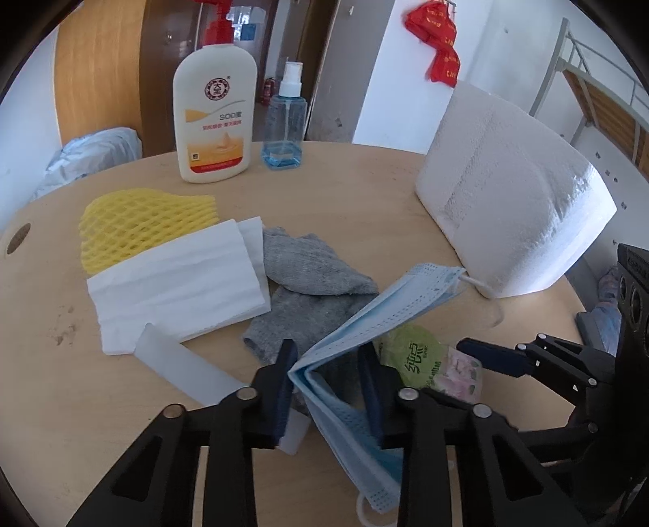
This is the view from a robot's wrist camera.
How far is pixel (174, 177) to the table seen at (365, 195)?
22.0cm.

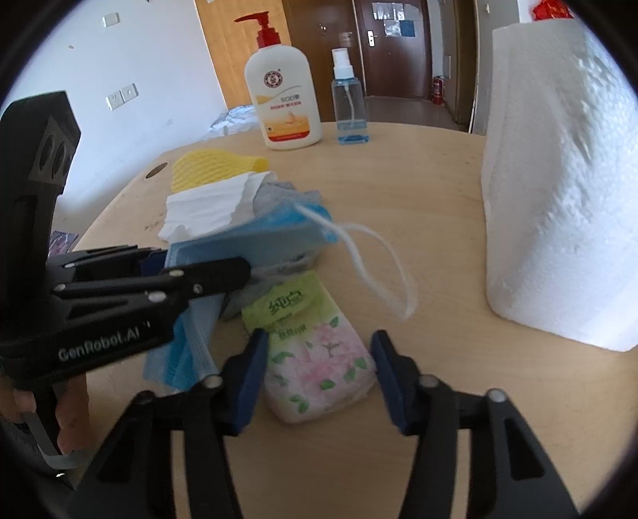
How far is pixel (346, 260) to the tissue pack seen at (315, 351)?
7.5cm.

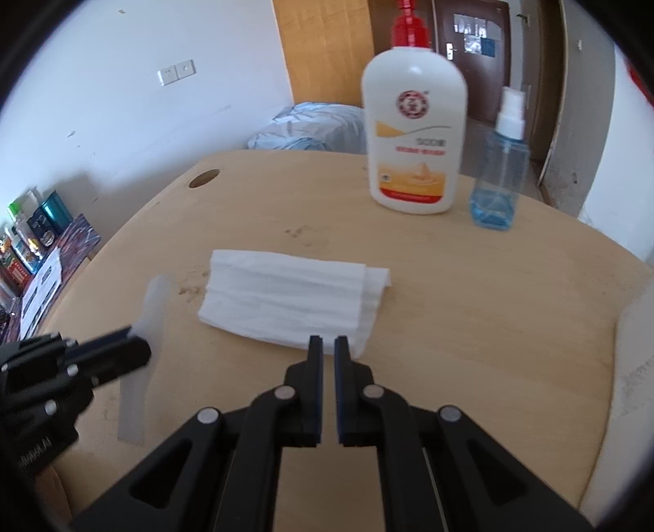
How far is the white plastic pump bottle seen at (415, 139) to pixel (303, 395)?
18.0cm.

